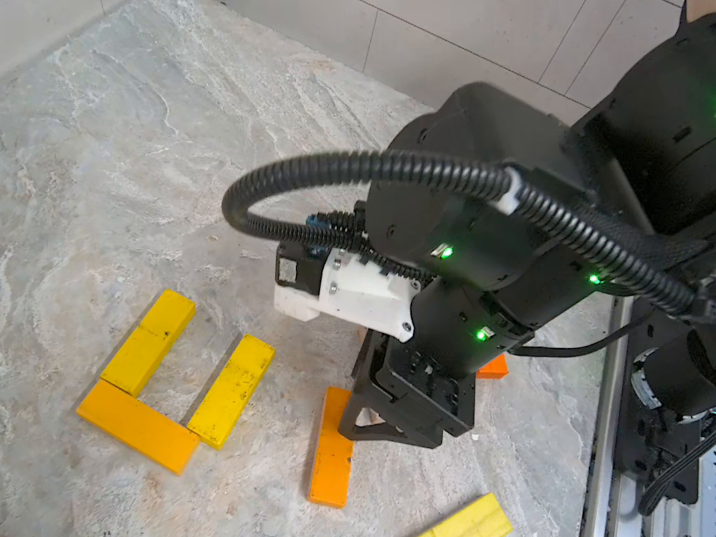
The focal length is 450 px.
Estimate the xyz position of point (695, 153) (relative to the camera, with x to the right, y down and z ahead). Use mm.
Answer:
(122, -38, 177)

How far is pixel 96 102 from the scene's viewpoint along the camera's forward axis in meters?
0.498

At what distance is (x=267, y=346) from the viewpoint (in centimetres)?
37.1

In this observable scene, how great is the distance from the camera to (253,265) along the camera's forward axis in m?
0.428

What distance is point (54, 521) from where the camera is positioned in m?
0.278

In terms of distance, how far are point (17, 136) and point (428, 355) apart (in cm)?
46.7

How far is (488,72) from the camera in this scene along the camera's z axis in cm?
65.7

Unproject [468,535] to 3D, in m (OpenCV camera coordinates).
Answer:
(0.082, 0.189, 0.328)

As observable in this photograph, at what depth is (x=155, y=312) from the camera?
0.366 meters

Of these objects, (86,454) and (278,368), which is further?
(278,368)

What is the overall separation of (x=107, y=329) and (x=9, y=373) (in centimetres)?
7.5

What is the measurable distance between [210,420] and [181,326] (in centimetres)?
8.5

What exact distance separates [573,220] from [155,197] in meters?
0.404

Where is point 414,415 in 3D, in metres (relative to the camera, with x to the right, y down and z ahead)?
(0.032, 0.084, 0.264)

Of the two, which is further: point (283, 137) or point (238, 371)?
point (283, 137)

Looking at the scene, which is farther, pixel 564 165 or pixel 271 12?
pixel 271 12

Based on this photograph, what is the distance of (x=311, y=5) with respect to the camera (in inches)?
26.83

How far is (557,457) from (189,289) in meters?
0.357

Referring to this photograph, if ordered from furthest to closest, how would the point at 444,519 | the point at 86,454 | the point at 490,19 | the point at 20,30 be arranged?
the point at 490,19
the point at 20,30
the point at 444,519
the point at 86,454

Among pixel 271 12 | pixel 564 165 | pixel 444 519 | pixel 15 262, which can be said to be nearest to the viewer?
pixel 564 165

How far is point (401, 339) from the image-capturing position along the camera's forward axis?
260mm

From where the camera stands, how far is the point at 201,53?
587mm

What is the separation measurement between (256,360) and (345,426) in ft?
0.331
